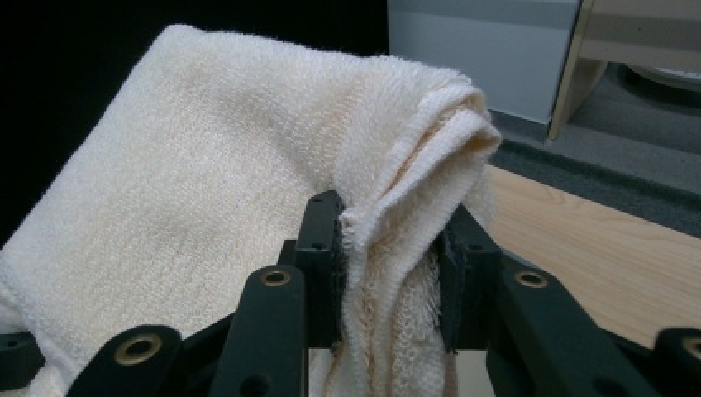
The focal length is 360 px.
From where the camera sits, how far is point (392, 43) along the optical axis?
147.3 cm

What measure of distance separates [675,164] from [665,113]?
1.027 feet

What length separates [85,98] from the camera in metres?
0.745

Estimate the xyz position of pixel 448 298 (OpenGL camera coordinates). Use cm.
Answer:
(2.2, -2.2, -7.9)

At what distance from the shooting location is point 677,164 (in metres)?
1.152

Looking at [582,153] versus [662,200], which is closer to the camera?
[662,200]

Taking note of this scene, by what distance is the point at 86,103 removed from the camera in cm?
75.0

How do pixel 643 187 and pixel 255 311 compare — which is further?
pixel 643 187

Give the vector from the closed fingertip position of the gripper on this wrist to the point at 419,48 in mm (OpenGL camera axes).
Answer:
(269, 605, -1306)

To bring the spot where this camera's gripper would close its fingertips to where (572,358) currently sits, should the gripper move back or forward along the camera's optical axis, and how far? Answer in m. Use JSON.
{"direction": "back", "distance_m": 0.062}

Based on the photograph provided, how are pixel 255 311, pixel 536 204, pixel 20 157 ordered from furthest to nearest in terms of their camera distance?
pixel 20 157, pixel 536 204, pixel 255 311

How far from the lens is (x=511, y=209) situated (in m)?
0.382

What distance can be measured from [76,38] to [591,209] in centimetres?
90.8

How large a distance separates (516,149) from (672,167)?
464 mm

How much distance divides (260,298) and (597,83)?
1923 millimetres

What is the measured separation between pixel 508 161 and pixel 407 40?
24.20 inches

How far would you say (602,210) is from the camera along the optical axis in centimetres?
36.1

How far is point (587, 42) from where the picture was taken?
1090mm

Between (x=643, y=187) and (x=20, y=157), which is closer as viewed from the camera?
(x=20, y=157)

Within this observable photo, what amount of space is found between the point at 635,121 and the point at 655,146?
157 millimetres

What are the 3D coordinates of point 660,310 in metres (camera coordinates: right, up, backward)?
(0.248, -0.088, -0.283)

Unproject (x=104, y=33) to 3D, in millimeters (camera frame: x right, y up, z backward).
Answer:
(-497, 337, -724)

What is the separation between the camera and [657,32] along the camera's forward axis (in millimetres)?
973

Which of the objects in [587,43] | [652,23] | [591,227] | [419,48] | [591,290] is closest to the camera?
[591,290]

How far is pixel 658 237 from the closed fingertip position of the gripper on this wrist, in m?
0.354

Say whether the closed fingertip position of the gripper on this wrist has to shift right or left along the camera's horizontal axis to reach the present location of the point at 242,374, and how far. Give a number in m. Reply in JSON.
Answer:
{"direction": "left", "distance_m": 0.024}

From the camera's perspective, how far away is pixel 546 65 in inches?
46.79
